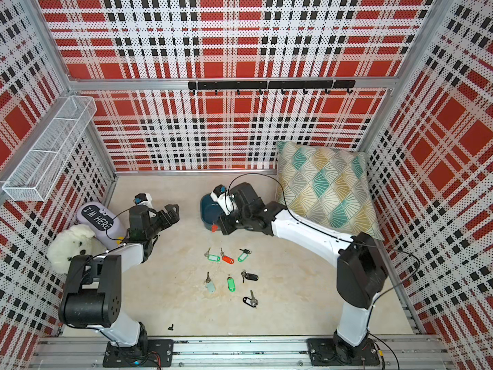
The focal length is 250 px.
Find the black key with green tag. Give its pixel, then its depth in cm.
(243, 256), 95.4 cm
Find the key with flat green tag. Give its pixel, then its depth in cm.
(215, 258), 94.8 cm
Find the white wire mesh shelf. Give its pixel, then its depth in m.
(35, 177), 0.701 m
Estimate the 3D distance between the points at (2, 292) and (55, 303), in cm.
23.5
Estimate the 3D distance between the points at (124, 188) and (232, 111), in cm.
61.5
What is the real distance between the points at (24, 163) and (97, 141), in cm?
44.3
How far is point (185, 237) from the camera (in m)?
1.02
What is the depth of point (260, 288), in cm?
87.7
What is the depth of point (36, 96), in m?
0.78
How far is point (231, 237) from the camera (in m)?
1.02
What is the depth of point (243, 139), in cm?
116.0
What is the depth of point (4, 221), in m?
0.66
